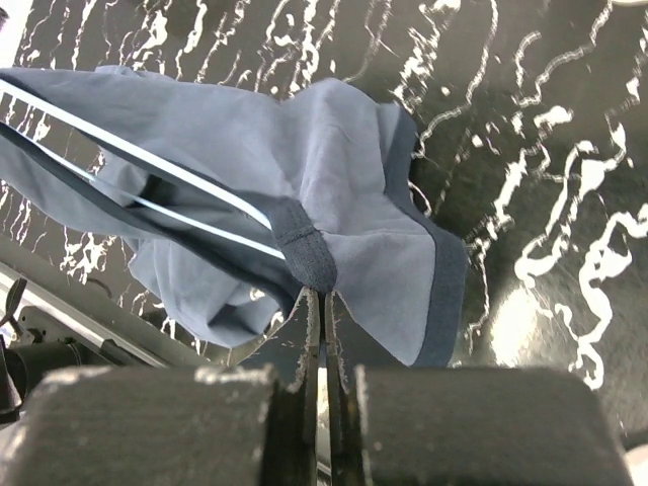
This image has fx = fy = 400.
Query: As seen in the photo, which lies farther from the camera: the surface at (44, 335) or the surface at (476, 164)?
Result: It's the surface at (44, 335).
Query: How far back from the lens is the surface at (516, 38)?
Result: It's about 294 millimeters away.
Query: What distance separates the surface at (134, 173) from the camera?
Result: Roughly 318 millimeters from the viewpoint.
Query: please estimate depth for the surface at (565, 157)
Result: Somewhere near 275 millimeters.
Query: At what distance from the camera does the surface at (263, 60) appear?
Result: Approximately 375 millimeters.
